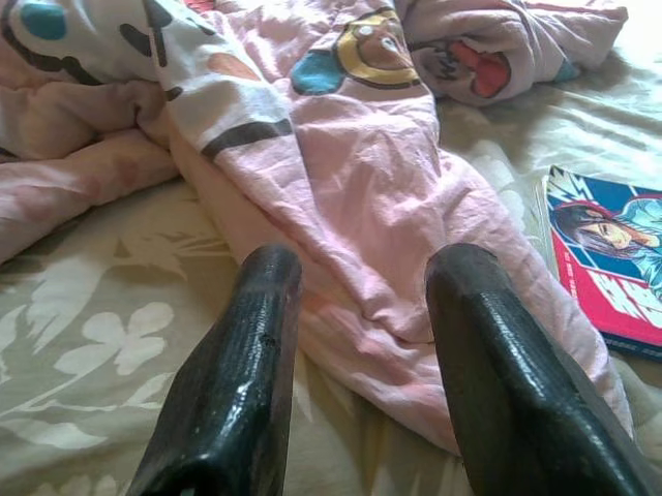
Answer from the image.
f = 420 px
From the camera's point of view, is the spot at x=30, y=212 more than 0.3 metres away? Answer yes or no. No.
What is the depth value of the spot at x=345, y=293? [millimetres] Maybe 192 millimetres.
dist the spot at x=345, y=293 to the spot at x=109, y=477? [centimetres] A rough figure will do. Looks like 13 centimetres.
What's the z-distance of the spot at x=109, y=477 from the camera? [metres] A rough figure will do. The camera is 0.17 metres from the spot at x=109, y=477.
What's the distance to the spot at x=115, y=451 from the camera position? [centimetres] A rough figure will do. 18 centimetres.
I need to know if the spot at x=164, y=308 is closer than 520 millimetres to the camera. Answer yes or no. Yes.
